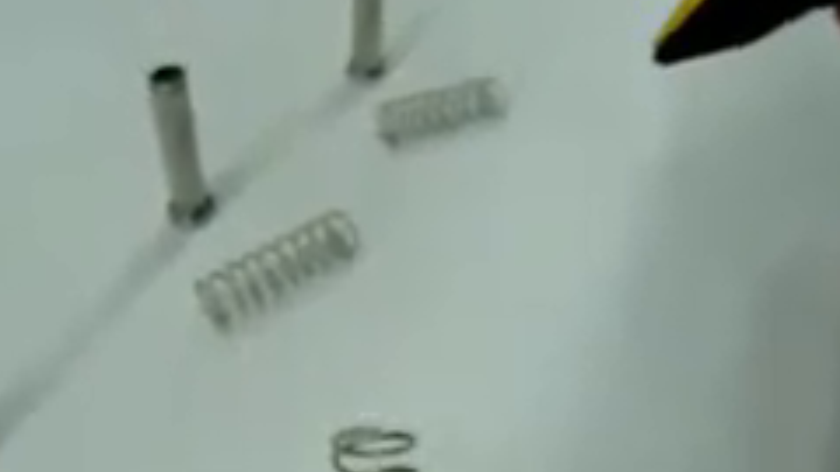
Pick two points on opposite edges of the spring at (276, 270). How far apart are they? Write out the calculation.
Physical span: about 5.6 cm
Opposite edges: (203, 310), (354, 229)
Span in pixels = sqrt((354 - 203)^2 + (310 - 229)^2) = 171 px
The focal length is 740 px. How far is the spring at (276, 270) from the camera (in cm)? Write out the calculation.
Distance = focal length * physical span / span in pixels = 740 * 5.6 / 171 = 24.2 cm
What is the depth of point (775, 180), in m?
0.28
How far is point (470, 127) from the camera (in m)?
0.29
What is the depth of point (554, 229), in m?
0.26
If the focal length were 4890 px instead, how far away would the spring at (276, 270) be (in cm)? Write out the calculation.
Distance = focal length * physical span / span in pixels = 4890 * 5.6 / 171 = 160.1 cm
